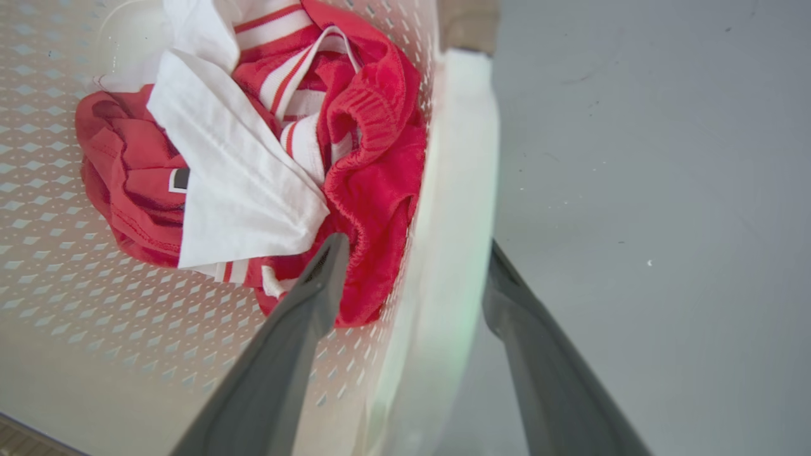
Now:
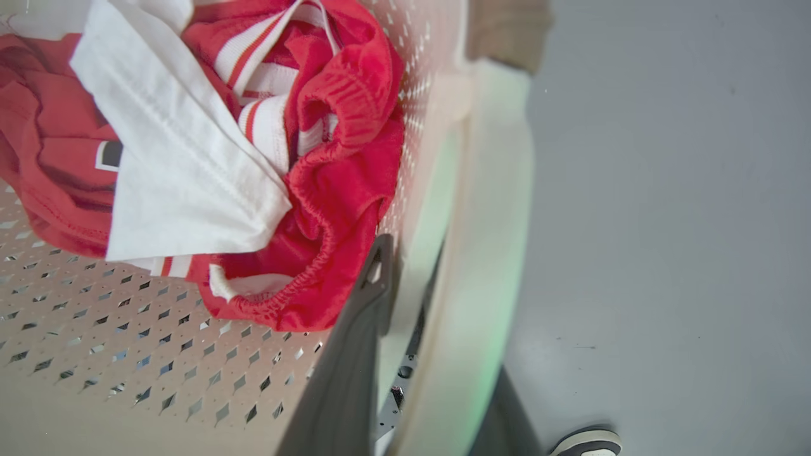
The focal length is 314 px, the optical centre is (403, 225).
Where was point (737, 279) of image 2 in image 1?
out of view
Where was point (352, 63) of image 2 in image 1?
moved
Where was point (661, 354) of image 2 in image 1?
out of view
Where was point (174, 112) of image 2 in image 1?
moved
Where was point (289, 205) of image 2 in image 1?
moved
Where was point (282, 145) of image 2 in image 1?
moved
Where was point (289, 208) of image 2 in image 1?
moved
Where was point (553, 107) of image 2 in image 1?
[676, 287]
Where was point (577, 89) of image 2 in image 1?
[723, 256]
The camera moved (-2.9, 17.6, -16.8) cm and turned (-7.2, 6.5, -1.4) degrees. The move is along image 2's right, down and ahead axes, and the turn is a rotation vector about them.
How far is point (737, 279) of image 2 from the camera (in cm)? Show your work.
Same point in image 1: out of view, so can't triangulate
Estimated depth ~ 48.8 cm
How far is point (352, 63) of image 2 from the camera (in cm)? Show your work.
Same point in image 1: it moved, so can't triangulate
Estimated depth ~ 13.7 cm
